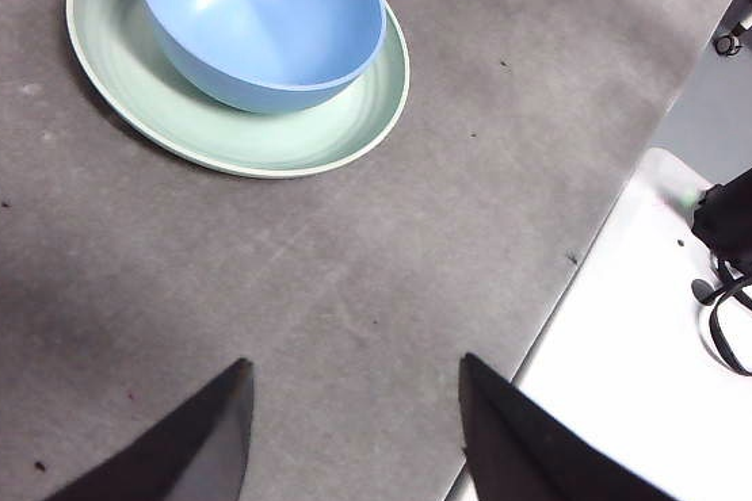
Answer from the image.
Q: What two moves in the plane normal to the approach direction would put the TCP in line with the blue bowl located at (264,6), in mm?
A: Left by 62 mm and up by 65 mm.
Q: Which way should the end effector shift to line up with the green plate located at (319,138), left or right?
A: Left.
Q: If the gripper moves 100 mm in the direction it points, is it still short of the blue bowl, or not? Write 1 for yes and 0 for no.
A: 1
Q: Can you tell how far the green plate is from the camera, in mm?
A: 376 mm.
